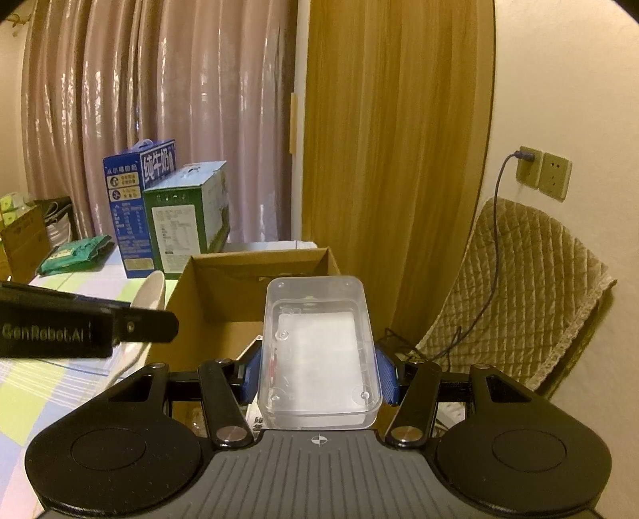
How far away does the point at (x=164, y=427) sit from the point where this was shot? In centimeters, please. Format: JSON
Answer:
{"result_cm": 5.4}
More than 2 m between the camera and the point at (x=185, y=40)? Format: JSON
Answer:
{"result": false}
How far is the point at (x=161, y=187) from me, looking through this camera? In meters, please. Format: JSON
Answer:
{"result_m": 0.496}
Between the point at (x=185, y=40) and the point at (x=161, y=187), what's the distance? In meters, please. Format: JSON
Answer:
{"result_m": 1.227}
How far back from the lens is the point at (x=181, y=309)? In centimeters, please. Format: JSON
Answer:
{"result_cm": 35.4}
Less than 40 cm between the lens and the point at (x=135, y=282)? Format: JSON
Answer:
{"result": false}
